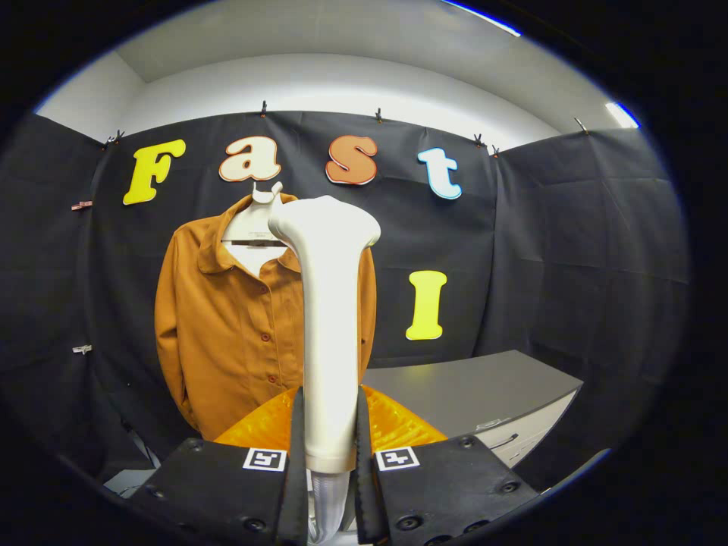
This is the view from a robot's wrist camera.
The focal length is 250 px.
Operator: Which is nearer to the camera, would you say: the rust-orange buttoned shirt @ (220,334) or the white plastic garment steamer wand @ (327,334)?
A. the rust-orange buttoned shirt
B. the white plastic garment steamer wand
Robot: B. the white plastic garment steamer wand
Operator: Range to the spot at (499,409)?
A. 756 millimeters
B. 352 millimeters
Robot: B. 352 millimeters
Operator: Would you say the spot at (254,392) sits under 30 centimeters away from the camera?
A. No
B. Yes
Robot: A. No
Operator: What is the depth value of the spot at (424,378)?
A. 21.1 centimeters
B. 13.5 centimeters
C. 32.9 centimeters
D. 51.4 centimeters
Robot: D. 51.4 centimeters
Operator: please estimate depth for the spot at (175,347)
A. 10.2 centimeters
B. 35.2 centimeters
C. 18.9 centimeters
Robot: B. 35.2 centimeters
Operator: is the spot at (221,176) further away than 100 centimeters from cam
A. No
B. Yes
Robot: A. No
